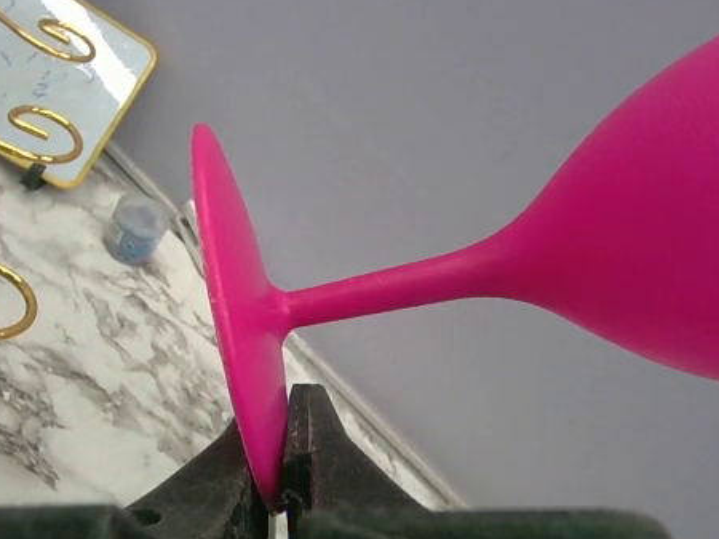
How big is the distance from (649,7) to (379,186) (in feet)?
0.939

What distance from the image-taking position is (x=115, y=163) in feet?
2.619

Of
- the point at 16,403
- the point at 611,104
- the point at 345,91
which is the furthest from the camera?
the point at 345,91

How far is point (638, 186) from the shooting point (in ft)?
0.363

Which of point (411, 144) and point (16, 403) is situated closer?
point (16, 403)

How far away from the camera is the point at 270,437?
0.330 feet

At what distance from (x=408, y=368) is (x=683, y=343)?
62.6 cm

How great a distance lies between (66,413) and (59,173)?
28.4 cm

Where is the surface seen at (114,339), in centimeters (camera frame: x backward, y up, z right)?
(-60.0, -6.9, -24.1)

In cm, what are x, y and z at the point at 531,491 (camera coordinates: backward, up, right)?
(-71.4, -25.4, 19.6)

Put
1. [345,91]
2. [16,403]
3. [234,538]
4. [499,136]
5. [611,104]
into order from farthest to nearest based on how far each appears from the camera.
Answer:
[345,91], [499,136], [611,104], [16,403], [234,538]

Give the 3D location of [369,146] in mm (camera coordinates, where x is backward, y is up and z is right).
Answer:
(-676, 128, 10)

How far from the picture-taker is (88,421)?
523mm

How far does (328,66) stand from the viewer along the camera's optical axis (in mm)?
669

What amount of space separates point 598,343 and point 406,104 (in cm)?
30.4

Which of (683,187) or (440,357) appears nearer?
(683,187)

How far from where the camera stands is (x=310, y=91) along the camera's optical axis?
68.5cm

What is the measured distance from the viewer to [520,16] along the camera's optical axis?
0.580 metres

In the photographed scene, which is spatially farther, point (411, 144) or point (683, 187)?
point (411, 144)

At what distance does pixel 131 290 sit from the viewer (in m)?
0.658

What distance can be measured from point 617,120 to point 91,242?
2.116ft

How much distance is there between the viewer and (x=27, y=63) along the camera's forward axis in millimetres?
680

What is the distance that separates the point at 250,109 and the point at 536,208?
642 millimetres
